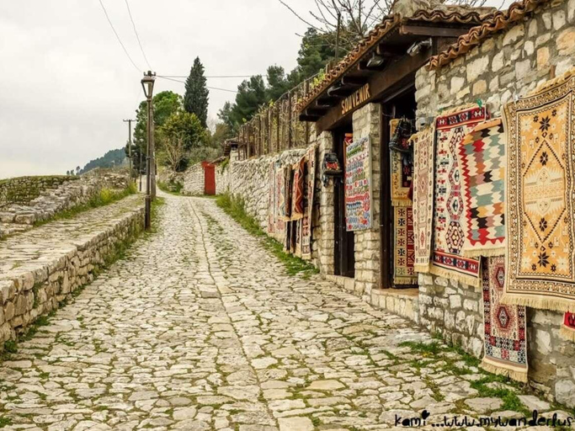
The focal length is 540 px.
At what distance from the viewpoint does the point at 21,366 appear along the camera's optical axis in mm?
5049

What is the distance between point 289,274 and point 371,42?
5.25 m

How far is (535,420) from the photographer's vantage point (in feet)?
12.1

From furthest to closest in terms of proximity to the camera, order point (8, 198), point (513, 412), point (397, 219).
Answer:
point (8, 198) → point (397, 219) → point (513, 412)

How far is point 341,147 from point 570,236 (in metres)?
6.60

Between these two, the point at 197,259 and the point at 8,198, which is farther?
the point at 8,198

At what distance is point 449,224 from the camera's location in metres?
5.41

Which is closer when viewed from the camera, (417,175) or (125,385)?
(125,385)

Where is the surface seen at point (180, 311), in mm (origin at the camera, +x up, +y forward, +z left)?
(-1325, 7393, 1470)

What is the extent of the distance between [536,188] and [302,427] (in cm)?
241

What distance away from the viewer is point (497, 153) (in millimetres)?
4647

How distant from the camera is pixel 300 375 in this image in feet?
16.1

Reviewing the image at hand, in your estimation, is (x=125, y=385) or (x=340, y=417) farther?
(x=125, y=385)

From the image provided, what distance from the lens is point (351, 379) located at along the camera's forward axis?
15.6ft

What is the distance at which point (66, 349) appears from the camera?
5657 mm

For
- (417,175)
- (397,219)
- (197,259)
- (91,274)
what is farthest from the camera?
(197,259)

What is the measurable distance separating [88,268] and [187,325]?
343cm

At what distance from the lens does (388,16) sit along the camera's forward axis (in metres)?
6.28

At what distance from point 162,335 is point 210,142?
4469 cm

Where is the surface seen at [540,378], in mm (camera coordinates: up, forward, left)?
(-1232, 4101, -1916)

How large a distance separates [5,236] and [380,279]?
6.89 meters

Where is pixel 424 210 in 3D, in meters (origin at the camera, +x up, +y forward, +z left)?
(0.05, 5.96, -1.51)

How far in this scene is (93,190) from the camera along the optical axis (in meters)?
17.8
